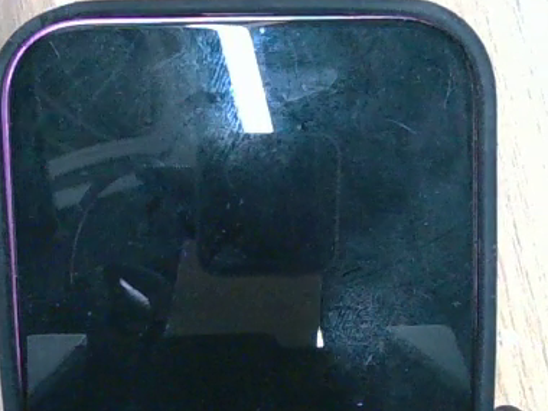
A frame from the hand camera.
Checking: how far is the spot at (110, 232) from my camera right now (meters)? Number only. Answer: 0.087
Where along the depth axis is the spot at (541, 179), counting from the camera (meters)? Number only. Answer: 0.155
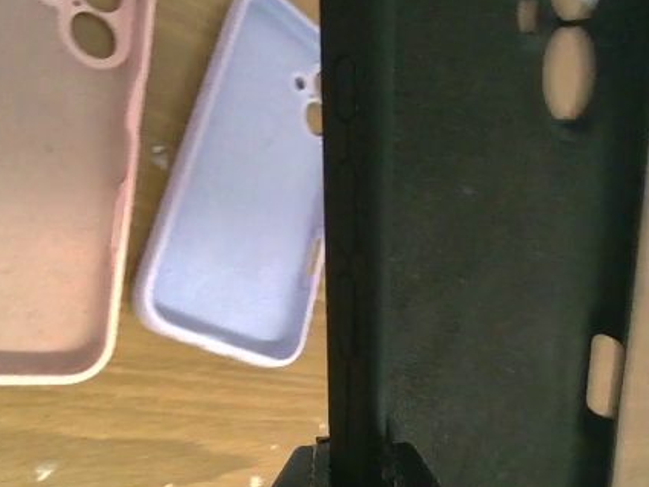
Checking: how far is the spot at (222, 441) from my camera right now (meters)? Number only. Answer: 0.238
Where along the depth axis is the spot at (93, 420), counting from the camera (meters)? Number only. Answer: 0.204
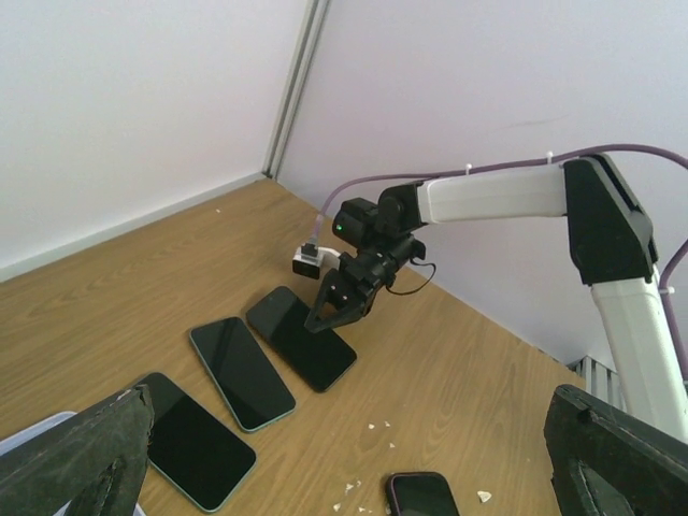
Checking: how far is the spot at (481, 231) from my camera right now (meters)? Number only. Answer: 0.771
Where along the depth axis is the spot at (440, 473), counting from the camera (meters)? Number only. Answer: 0.485
